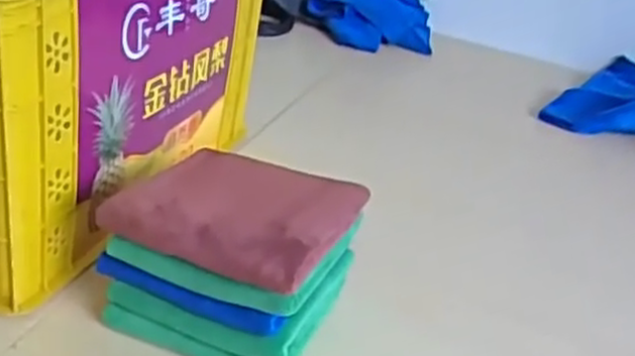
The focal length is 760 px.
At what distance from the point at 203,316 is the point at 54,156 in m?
0.183

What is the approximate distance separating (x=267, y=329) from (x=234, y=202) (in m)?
0.110

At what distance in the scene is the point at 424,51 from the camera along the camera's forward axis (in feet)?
5.054

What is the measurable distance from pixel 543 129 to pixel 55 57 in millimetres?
918

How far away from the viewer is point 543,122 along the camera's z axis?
4.319ft

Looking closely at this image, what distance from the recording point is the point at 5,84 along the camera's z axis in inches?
21.35

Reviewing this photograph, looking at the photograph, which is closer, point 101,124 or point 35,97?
point 35,97

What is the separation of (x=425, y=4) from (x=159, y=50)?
3.528 ft

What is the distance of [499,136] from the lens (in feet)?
3.958

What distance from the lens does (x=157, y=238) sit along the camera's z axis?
57.8 centimetres

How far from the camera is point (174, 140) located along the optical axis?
83.5cm

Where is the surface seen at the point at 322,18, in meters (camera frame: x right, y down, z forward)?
(0.007, -0.313, 1.527)

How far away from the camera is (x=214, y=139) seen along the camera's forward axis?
960mm

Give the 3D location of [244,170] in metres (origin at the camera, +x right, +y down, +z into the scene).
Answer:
(-0.068, -0.007, 0.710)

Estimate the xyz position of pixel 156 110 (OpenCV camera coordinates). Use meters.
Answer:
(-0.162, -0.068, 0.762)

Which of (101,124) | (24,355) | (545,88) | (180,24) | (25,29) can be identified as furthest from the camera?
(545,88)

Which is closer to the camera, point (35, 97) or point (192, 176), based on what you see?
point (35, 97)

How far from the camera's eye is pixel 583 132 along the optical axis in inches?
51.92

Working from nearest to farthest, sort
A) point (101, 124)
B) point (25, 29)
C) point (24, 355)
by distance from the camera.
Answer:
point (25, 29)
point (24, 355)
point (101, 124)

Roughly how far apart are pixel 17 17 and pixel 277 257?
251 millimetres

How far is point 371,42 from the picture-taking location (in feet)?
4.952

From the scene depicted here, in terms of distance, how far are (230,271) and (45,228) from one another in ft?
0.637
